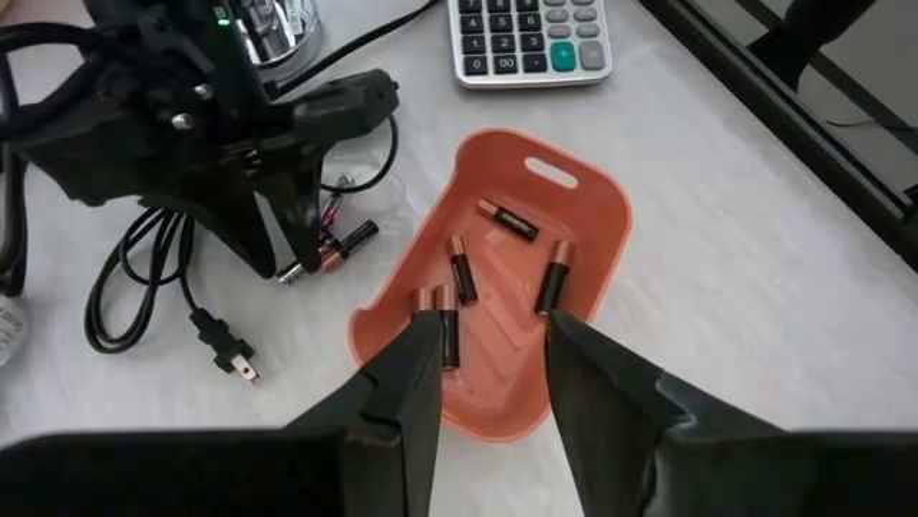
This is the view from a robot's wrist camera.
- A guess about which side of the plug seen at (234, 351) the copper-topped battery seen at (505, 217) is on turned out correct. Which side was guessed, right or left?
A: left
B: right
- B: right
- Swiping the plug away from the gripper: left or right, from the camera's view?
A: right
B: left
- B: left
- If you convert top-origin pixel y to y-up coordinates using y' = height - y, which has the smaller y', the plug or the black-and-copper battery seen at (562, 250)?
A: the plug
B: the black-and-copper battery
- A: the plug
